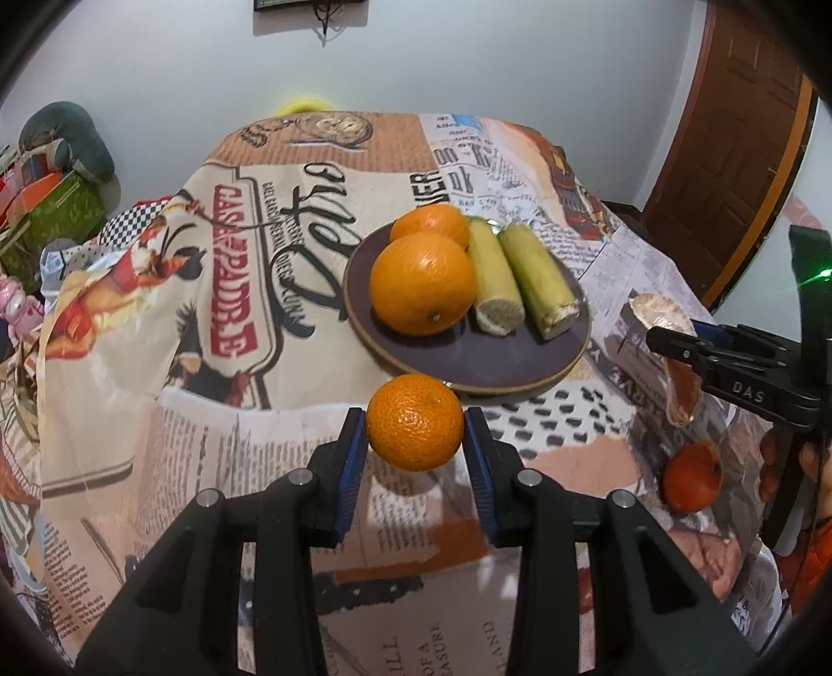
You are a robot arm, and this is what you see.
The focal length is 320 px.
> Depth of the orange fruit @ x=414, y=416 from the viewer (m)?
0.107
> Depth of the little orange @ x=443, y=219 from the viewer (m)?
0.225
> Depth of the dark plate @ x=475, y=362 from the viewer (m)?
0.207
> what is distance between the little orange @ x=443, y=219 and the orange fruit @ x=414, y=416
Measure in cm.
16.5
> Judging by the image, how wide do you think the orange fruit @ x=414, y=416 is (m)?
0.035
